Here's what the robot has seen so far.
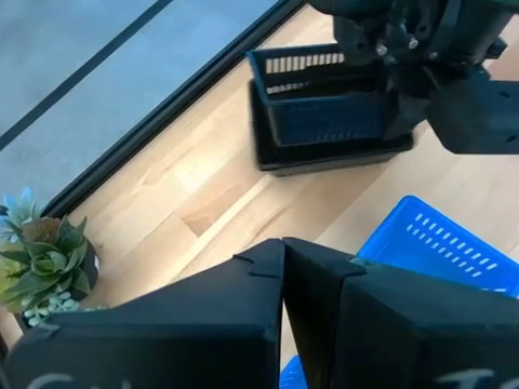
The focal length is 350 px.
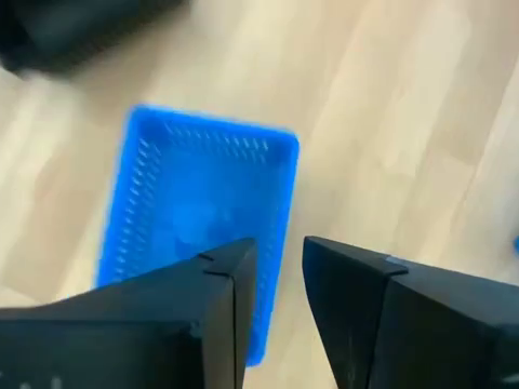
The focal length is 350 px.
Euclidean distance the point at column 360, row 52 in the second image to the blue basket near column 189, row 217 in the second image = 22 centimetres
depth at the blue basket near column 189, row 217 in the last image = 30 centimetres
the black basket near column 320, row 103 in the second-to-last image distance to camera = 31 centimetres
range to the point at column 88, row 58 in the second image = 31 centimetres
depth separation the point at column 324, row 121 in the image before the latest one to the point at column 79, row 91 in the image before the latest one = 125 centimetres
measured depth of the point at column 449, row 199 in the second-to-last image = 39 centimetres
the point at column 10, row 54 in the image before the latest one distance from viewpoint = 173 centimetres
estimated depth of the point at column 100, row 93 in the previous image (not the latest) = 156 centimetres
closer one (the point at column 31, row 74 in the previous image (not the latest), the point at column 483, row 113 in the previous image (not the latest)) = the point at column 483, row 113 in the previous image (not the latest)
